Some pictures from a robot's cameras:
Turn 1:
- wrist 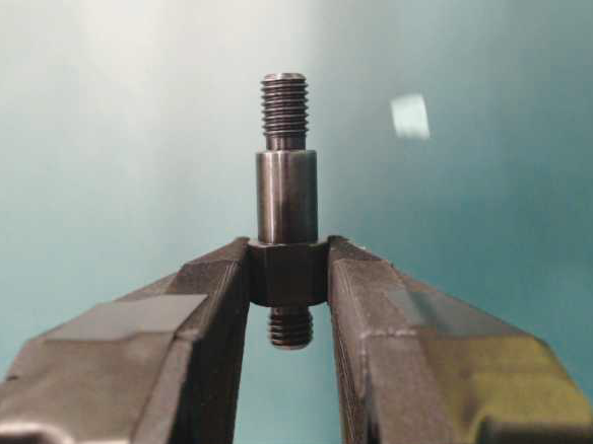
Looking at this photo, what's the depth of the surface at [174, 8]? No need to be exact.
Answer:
about 26 centimeters
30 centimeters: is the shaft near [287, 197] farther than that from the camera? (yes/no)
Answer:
no
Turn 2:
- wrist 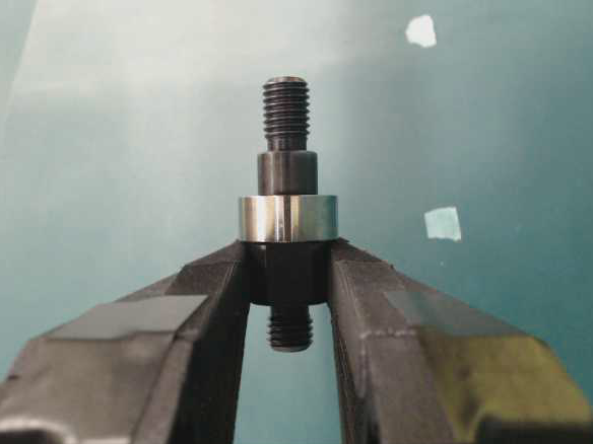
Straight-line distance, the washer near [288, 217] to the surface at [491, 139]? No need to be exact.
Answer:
about 13 centimeters
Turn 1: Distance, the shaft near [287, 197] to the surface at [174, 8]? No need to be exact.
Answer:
about 14 centimeters
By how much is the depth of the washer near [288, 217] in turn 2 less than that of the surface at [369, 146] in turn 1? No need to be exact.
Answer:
9 centimeters
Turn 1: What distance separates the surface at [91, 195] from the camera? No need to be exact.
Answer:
about 24 centimeters
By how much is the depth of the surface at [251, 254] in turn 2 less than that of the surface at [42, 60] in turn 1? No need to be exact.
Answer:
11 centimeters
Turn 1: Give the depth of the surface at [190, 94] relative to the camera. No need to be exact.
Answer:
about 25 centimeters
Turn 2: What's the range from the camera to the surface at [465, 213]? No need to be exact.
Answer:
about 24 centimeters
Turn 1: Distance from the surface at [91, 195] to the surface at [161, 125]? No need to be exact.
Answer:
about 4 centimeters
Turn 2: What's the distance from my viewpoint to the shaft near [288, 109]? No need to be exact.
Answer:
about 15 centimeters
